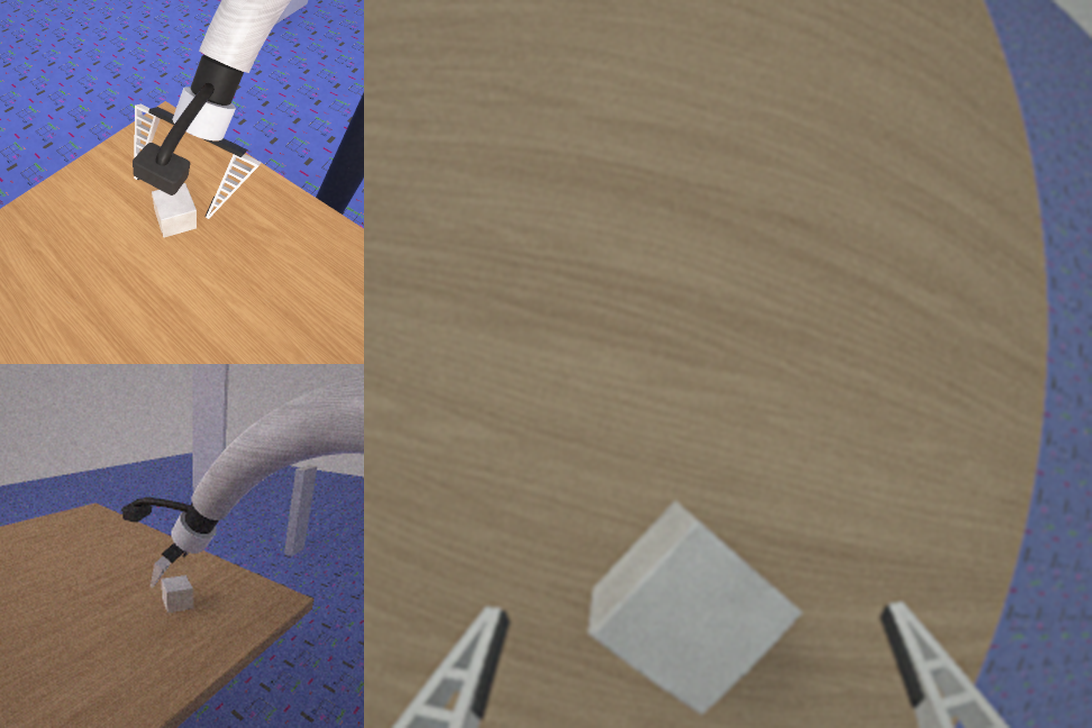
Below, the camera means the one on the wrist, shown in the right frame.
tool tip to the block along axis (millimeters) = 21
